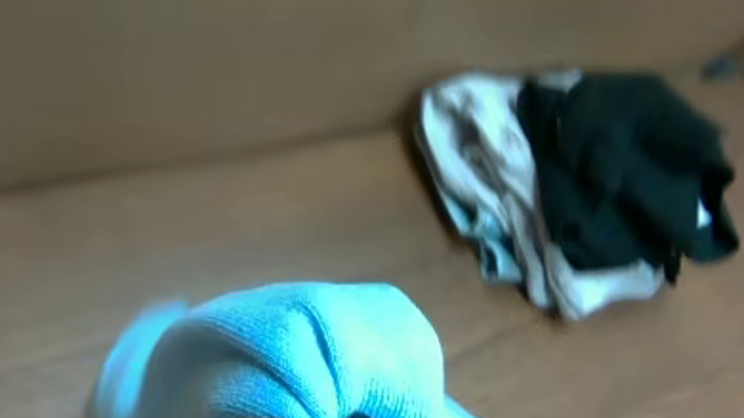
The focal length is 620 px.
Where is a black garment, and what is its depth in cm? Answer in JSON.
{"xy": [626, 151], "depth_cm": 55.8}
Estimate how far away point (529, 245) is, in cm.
61.6
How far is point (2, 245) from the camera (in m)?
0.545
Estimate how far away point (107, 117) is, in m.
0.520
